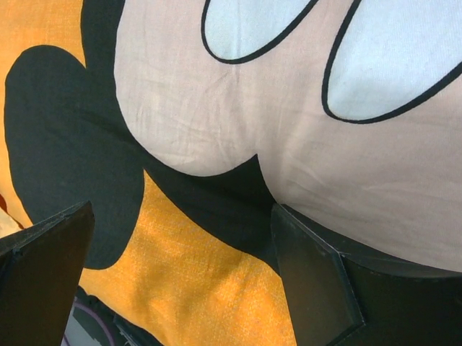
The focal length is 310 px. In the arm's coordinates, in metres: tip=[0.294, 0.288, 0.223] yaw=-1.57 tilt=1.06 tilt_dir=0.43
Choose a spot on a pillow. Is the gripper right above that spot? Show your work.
Pillow: at (190, 112)
Spot straight below the gripper: (195, 209)
Error right in the image ≈ 0.006 m
Error up in the image ≈ 0.047 m
Image right, in the arm's axes = (cos(yaw), sin(yaw)) = (cos(-1.57), sin(-1.57)) = (0.001, -1.000)
Image up, in the arm's axes = (-sin(yaw), cos(yaw)) = (1.000, 0.001)
Move = error right × image right + error up × image up = 0.006 × (0.001, -1.000) + 0.047 × (1.000, 0.001) = (0.047, -0.006) m
Goal = tip + move = (0.294, 0.288) + (0.047, -0.006) = (0.341, 0.282) m
Length of the move = √(0.047² + (-0.006)²) = 0.047 m
Lined up (within 0.02 m)? 0.047 ≥ 0.02, so no
